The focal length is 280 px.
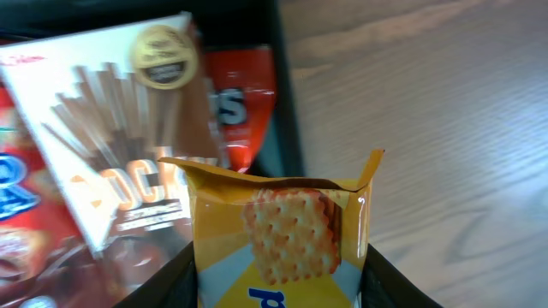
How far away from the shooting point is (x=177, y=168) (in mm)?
128

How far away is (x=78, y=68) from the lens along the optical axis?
0.370ft

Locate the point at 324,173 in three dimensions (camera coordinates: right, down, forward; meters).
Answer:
(0.039, 0.015, 0.224)

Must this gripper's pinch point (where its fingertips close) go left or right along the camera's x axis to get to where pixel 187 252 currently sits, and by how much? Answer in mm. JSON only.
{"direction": "left", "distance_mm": 24}

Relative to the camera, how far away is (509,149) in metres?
0.252

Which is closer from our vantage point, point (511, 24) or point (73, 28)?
point (73, 28)

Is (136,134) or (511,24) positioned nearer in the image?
(136,134)

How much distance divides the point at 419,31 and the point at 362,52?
4.8 cm

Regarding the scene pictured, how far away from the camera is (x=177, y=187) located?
5.14 inches

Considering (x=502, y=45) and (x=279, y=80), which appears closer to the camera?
(x=279, y=80)

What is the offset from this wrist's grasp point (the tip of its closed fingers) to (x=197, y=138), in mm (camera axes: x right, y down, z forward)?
(-35, -41, 32)

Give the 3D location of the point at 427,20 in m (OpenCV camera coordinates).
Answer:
(0.114, -0.101, 0.208)

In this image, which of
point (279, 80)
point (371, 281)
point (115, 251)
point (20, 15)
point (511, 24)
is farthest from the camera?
point (511, 24)

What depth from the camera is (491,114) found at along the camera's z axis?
0.239m

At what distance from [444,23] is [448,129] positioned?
85 millimetres

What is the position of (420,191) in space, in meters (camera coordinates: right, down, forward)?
(0.128, 0.033, 0.246)

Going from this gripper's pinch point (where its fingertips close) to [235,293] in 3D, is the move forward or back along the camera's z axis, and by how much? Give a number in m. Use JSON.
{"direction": "back", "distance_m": 0.021}

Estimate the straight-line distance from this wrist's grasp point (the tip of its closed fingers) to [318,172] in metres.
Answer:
0.134

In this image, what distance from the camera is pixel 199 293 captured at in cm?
8.0

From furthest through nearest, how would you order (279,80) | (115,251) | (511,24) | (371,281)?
(511,24), (279,80), (115,251), (371,281)

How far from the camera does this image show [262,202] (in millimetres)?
73

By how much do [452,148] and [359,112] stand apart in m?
0.096

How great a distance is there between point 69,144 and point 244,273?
100 mm

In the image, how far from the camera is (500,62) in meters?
0.228

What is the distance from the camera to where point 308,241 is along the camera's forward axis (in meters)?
0.072

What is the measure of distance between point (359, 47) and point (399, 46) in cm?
3.3

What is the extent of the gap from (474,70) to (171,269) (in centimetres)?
26.4
